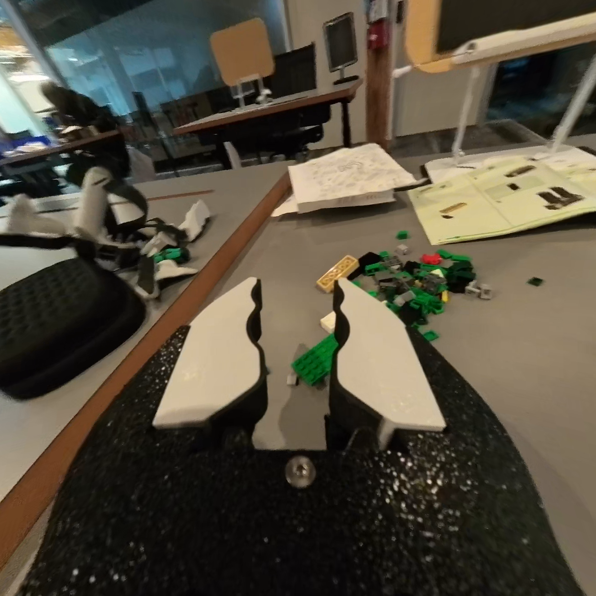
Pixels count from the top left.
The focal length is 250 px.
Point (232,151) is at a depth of 2188 millimeters.
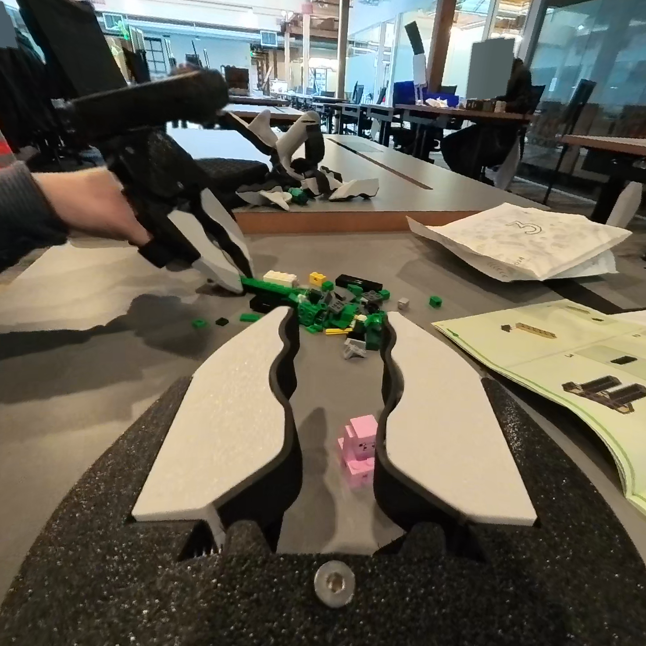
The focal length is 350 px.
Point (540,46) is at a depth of 4583 millimeters.
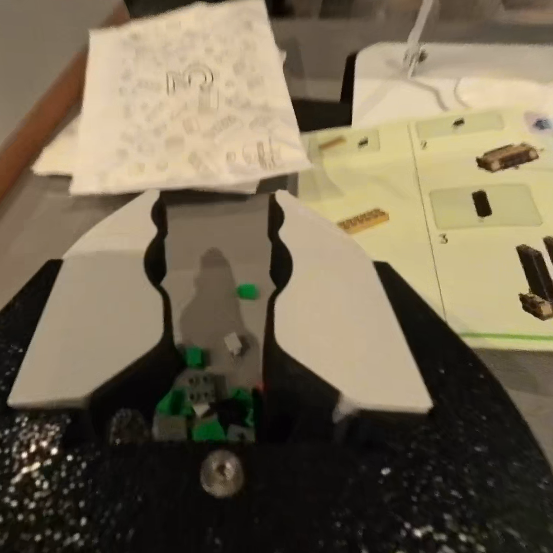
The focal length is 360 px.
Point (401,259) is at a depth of 252 millimeters.
